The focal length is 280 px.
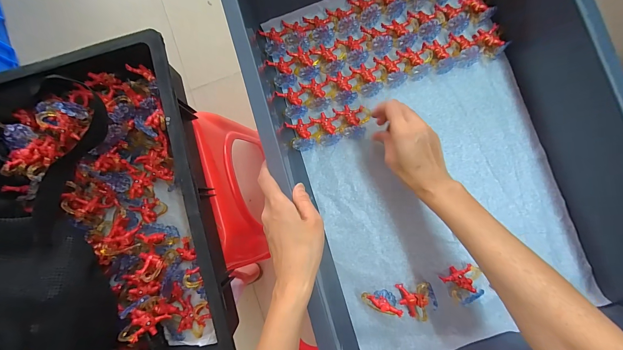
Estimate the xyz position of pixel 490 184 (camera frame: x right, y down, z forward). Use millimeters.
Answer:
(273, 14, 422)

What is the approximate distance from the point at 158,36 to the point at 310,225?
32.0 cm

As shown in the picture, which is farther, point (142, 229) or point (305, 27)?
point (305, 27)

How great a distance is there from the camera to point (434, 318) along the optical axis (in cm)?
41.4

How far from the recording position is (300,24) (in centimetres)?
46.8

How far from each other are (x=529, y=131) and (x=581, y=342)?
305mm

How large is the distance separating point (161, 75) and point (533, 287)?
18.74 inches

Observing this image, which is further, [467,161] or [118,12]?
[118,12]

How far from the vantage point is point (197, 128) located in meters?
0.46

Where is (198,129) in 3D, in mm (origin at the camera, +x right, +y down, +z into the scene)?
(-189, -76, 464)

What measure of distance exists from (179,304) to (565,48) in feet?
2.12

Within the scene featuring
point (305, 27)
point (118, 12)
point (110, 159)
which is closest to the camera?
point (110, 159)

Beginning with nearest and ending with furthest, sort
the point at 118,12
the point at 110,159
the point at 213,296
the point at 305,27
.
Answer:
the point at 213,296 → the point at 110,159 → the point at 305,27 → the point at 118,12

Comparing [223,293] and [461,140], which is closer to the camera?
[223,293]

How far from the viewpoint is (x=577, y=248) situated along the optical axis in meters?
0.41

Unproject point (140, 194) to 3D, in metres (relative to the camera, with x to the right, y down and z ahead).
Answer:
(-0.262, 0.030, 0.423)

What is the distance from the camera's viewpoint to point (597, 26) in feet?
1.04

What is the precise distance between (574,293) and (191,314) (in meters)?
0.46

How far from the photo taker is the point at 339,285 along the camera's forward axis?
426 millimetres

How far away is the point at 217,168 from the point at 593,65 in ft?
1.75

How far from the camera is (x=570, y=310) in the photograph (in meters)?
0.24

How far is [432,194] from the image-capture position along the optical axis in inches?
12.65

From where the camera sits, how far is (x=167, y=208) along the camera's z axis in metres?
0.43
